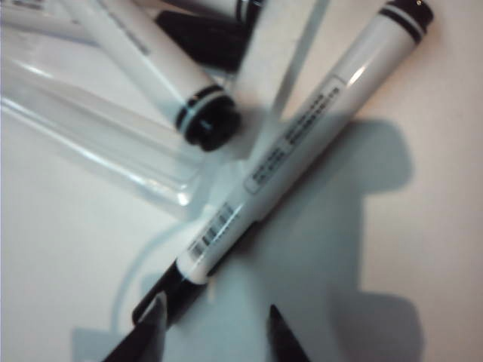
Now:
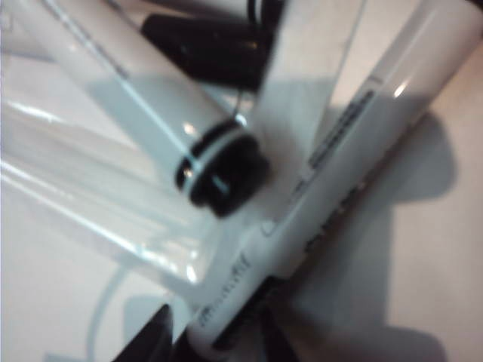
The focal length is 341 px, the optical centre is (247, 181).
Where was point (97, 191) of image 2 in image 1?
[106, 150]
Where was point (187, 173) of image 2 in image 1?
[184, 117]
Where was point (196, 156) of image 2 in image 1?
[191, 106]
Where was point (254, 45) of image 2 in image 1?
[239, 39]
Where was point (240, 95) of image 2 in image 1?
[226, 76]
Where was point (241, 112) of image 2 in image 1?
[226, 88]
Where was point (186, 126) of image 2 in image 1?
[185, 85]
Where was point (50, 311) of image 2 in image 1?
[60, 251]
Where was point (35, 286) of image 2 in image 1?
[47, 230]
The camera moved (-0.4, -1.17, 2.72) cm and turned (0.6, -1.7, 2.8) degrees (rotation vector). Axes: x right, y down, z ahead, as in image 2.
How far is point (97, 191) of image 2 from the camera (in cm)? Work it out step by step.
Same point in image 1: (106, 150)
Lens distortion: small
Corrected for the turn = (106, 150) rotated by (-0.6, 1.7, -2.8) degrees = (117, 161)
Parallax in y = 161 − 191 = -30 px
Pixels from centre = 161 − 181 = -20 px
Depth = (focal length × move down − pixels from centre × move ahead) / parallax = (341 × (-1.17) − (-20) × 2.72) / (-30) = (-398.97 − (-54.4)) / (-30) = -344.57 / (-30) = 11.5 cm
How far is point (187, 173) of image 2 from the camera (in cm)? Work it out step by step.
Same point in image 1: (184, 117)
Lens distortion: small
Corrected for the turn = (184, 117) rotated by (-0.6, 1.7, -2.8) degrees = (192, 124)
Parallax in y = 124 − 173 = -49 px
Pixels from centre = 124 − 181 = -57 px
Depth = (focal length × move down − pixels from centre × move ahead) / parallax = (341 × (-1.17) − (-57) × 2.72) / (-49) = (-398.97 − (-155.04)) / (-49) = -243.93 / (-49) = 5.0 cm
